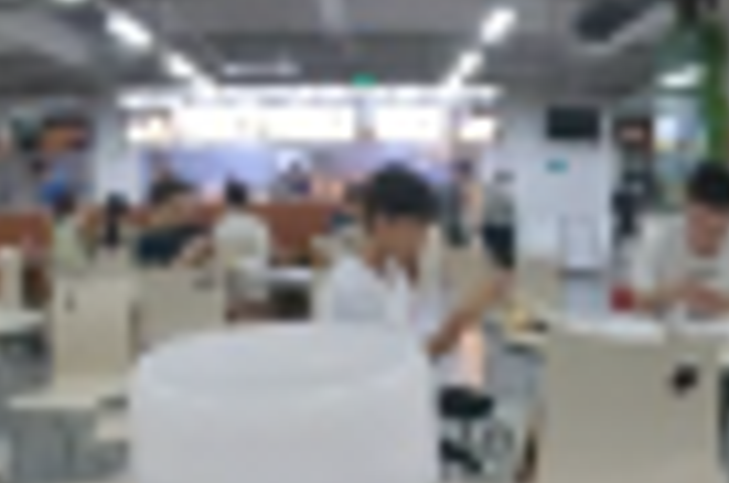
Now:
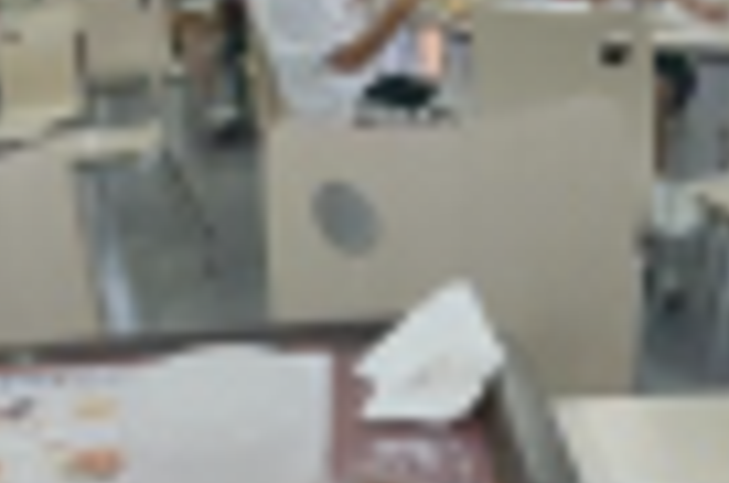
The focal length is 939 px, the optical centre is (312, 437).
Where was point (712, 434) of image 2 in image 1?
out of view
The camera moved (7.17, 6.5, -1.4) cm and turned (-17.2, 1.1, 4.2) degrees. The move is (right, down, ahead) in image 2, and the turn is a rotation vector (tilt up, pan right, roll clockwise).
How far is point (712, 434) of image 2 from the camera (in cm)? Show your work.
Same point in image 1: out of view, so can't triangulate
Depth by eye ≈ 53.3 cm
